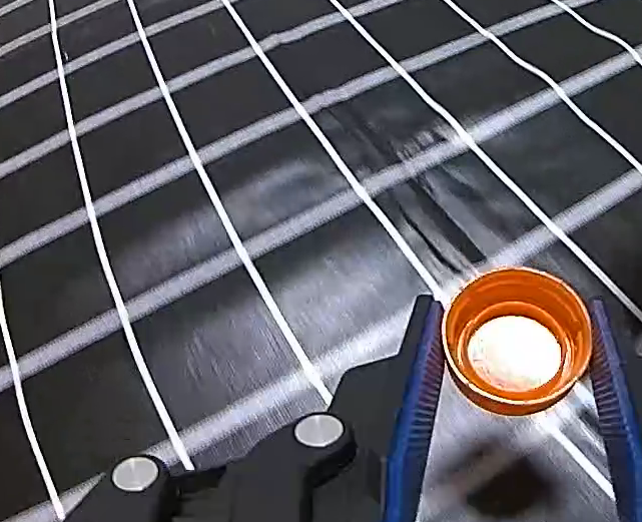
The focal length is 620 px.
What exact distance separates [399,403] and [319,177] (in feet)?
0.474

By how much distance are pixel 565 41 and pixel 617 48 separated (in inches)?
0.98

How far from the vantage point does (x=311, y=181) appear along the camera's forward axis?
0.225m

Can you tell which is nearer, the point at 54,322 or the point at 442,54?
the point at 54,322

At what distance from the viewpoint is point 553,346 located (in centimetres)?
11.9

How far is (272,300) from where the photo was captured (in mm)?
201

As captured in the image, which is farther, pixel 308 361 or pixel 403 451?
pixel 308 361

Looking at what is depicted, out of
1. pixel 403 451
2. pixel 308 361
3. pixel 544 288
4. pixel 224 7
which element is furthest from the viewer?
pixel 224 7

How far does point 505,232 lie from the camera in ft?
0.660

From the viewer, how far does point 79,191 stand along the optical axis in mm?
239

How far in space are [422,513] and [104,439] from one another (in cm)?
9.8

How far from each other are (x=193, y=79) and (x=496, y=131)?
137 mm

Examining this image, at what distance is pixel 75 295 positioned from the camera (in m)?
0.212

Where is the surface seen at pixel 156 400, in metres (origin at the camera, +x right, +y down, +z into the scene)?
(-0.053, 0.044, 0.187)

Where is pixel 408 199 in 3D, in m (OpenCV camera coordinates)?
(0.031, -0.022, 0.215)

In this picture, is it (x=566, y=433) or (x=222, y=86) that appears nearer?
(x=566, y=433)

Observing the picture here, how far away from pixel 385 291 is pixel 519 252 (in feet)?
0.152

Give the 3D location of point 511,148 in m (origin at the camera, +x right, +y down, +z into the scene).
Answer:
(0.071, -0.042, 0.221)

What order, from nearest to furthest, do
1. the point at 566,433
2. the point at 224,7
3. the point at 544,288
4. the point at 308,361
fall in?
1. the point at 544,288
2. the point at 566,433
3. the point at 308,361
4. the point at 224,7

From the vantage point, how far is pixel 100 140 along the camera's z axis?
10.03 inches

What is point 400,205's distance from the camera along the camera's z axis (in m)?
0.214

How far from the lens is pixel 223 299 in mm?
203
